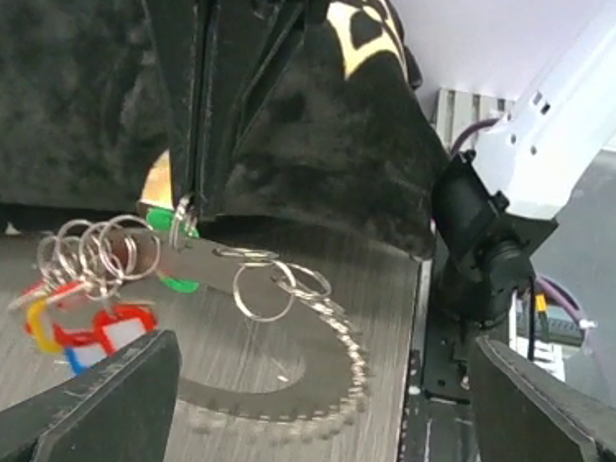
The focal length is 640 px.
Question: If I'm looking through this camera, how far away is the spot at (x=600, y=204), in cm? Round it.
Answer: 66 cm

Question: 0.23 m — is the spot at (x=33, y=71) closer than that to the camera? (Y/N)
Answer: N

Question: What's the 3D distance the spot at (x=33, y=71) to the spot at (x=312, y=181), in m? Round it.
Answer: 0.21 m

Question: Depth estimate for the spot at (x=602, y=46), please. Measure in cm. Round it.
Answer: 37 cm

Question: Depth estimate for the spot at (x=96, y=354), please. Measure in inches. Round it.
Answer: 10 in

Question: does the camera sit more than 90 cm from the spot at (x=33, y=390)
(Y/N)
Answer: N

